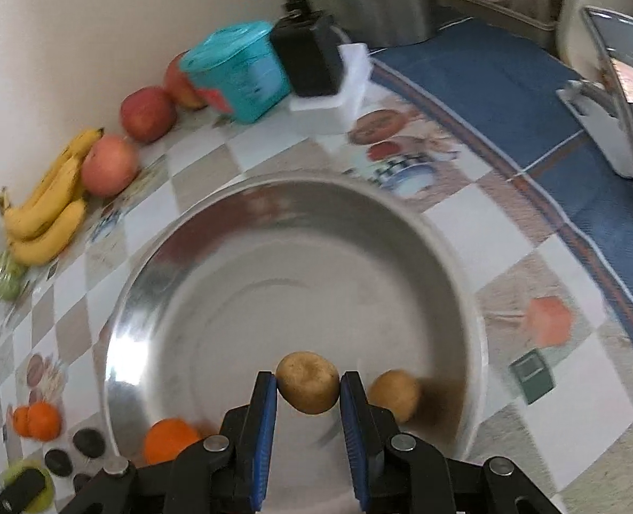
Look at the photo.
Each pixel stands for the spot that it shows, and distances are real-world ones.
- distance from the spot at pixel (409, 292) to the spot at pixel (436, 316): 2.4 cm
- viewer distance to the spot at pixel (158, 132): 35.6 cm
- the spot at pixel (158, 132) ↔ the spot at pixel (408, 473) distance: 42.1 cm
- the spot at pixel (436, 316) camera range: 15.7 cm
